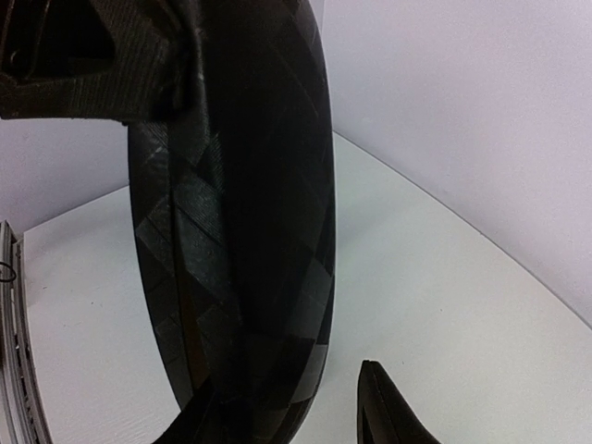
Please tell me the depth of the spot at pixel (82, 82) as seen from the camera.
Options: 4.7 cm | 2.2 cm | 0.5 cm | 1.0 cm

4.7 cm

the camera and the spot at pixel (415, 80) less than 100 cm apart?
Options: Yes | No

Yes

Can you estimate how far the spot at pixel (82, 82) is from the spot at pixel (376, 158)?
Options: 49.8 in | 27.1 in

27.1 in

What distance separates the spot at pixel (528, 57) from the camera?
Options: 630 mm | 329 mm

329 mm

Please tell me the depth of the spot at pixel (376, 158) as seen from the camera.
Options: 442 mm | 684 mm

684 mm

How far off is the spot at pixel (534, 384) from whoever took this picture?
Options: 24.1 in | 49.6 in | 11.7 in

11.7 in

